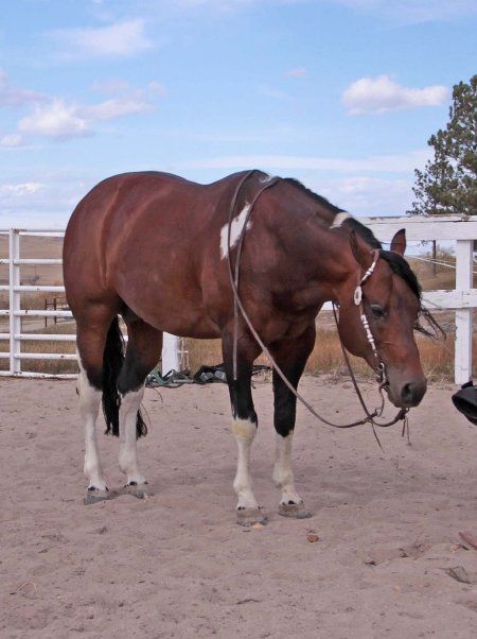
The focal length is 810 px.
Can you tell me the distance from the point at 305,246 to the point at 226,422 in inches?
126

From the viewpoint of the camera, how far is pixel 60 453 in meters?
6.28

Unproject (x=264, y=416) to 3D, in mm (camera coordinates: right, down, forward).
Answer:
(236, 883, 7336)

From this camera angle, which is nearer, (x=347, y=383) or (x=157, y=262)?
(x=157, y=262)

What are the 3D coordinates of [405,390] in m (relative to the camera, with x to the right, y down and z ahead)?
(0.81, 0.34, 3.89)

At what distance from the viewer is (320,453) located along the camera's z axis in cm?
620

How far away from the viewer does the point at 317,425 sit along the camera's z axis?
7055mm

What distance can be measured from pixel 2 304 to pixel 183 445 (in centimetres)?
2477

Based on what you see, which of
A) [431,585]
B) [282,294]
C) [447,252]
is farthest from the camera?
[447,252]

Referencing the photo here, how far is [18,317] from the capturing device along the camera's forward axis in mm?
9805

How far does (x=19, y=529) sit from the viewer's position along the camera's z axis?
440 centimetres

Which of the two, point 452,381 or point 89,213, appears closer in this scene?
point 89,213

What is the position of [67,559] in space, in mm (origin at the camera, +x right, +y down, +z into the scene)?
(-830, 1165, 3908)

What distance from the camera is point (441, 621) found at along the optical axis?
302cm

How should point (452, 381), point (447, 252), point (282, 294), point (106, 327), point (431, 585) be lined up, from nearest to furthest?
point (431, 585)
point (282, 294)
point (106, 327)
point (452, 381)
point (447, 252)

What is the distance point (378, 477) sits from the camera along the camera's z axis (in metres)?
5.52

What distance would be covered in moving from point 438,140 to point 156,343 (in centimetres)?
2245

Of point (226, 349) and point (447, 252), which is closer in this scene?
point (226, 349)

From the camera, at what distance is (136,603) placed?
10.9 feet

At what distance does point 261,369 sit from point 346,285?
4833mm

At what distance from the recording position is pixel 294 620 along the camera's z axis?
3080mm

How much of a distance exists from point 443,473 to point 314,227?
2.25 m

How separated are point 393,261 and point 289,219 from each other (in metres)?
0.67
